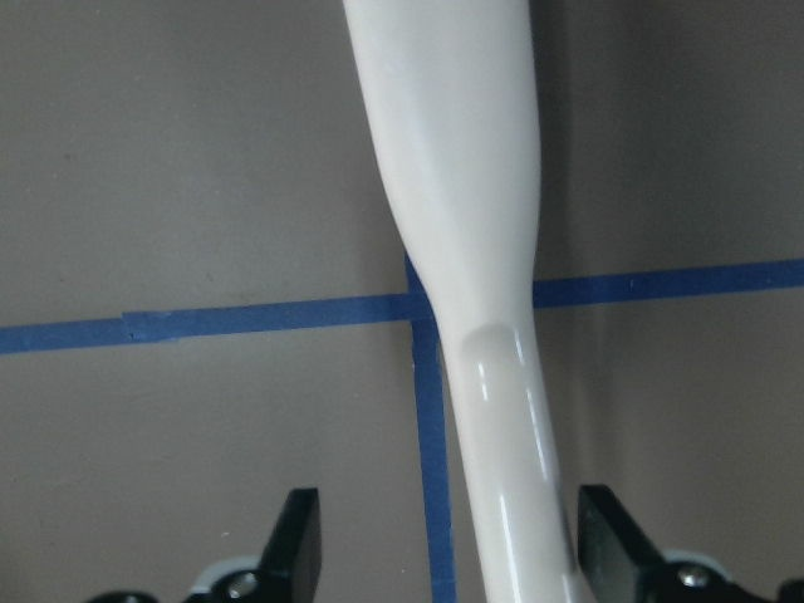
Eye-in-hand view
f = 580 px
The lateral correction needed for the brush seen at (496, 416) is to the right.
